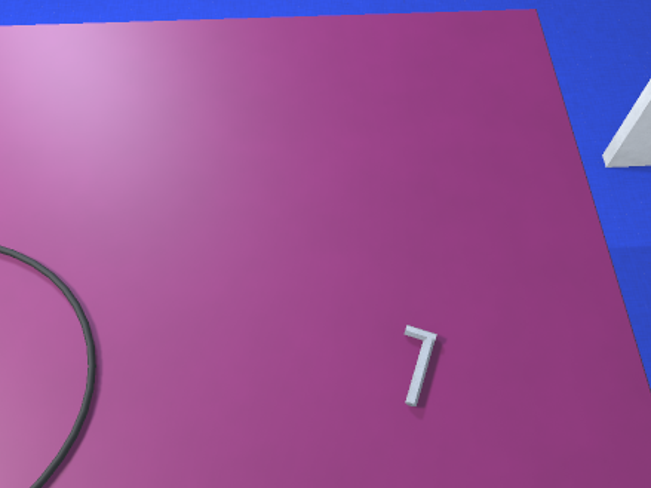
The distance from the camera to the hex key seen at <420, 362> is 44 cm.
The distance from the camera to point <645, 31> is 186 cm.
The distance from the camera to point <261, 328> is 46 cm.
